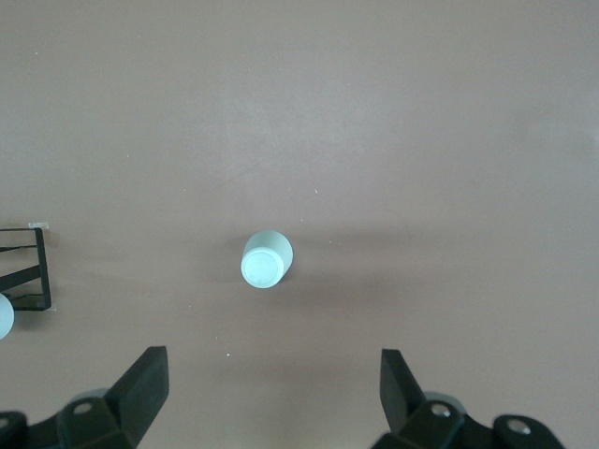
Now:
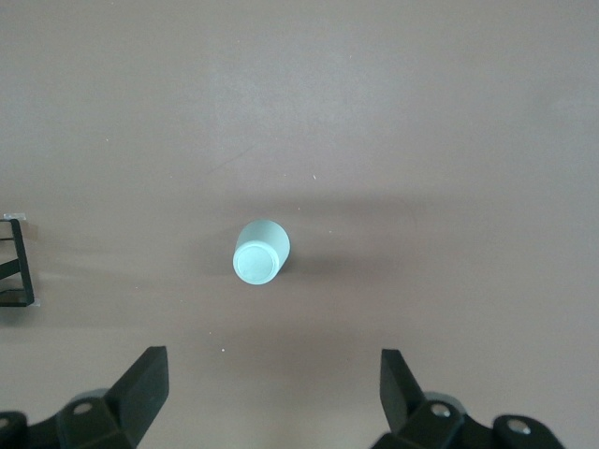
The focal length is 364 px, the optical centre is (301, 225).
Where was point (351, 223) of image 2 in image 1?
[350, 234]
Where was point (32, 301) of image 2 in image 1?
[49, 306]
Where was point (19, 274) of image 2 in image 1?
[39, 279]
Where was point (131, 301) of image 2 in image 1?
[142, 307]
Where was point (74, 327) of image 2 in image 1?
[87, 332]
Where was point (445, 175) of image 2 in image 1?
[435, 190]
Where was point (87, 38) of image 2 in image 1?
[114, 66]
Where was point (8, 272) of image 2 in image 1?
[29, 277]
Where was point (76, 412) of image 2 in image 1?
on the gripper
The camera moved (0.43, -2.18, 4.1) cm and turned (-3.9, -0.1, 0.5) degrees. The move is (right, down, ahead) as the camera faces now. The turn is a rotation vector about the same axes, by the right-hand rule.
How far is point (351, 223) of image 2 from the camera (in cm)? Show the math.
Match in image 1: (350, 234)
Lens distortion: small
Without the rotation = (350, 234) rotated by (3.9, 0.1, -0.5) degrees = (351, 209)
Shift in y = 209 − 223 = -14 px
Pixels from centre = 209 − 225 = -16 px
Depth = (focal length × move down − pixels from centre × move ahead) / shift = (364 × (-2.18) − (-16) × 4.1) / (-14) = (-793.52 − (-65.6)) / (-14) = -727.92 / (-14) = 52.0 cm
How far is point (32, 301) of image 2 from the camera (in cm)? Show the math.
Match in image 1: (49, 306)
Lens distortion: small
Without the rotation = (49, 306) rotated by (3.9, 0.1, -0.5) degrees = (54, 282)
Shift in x = 54 − 32 = 22 px
Pixels from centre = 54 − 301 = -247 px
Depth = (focal length × move right − pixels from centre × move ahead) / shift = (364 × 0.43 − (-247) × 4.1) / 22 = (156.52 − (-1012.7)) / 22 = 1169.22 / 22 = 53.1 cm
